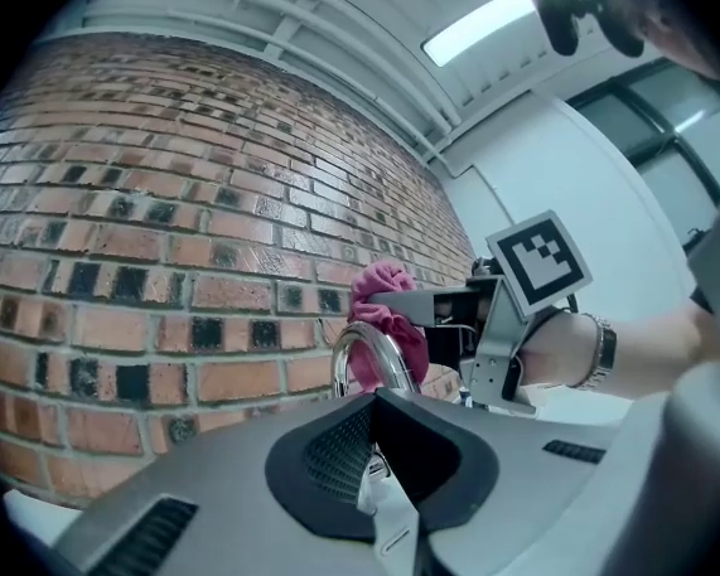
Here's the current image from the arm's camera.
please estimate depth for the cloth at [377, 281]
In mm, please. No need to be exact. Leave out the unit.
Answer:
190
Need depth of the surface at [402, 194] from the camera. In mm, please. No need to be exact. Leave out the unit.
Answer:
831
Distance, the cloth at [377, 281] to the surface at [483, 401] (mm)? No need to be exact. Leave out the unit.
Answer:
148
